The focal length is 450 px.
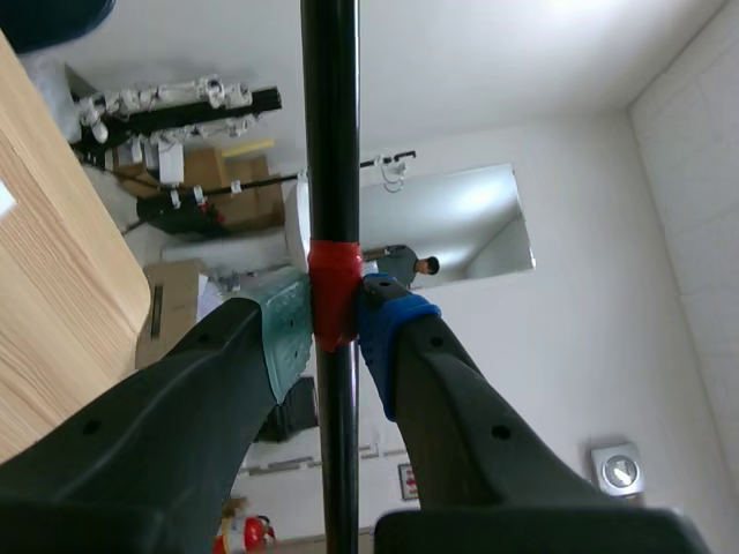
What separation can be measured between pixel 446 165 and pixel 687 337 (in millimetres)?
1540

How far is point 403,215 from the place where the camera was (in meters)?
2.51

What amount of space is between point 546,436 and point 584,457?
0.21 m

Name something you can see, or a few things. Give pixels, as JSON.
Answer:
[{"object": "rod", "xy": [328, 140]}]

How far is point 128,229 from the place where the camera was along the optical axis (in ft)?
6.28

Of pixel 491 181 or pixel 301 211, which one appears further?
pixel 491 181

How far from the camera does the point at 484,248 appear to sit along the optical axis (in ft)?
8.08

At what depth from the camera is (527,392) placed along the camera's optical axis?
2.31 metres

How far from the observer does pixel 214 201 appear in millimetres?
2297

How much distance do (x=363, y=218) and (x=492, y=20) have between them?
118.4 centimetres

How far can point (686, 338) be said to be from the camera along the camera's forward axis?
7.515 ft

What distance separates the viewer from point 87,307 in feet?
1.51

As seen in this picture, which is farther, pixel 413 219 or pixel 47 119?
pixel 413 219

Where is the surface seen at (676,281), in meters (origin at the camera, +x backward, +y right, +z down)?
(-2.328, 1.559, 0.035)

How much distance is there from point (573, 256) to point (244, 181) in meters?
1.76

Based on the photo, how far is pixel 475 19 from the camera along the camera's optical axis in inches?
63.77

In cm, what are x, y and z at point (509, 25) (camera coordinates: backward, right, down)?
(-167.9, 49.9, -93.3)

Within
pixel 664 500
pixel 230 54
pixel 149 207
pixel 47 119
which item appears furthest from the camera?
pixel 664 500
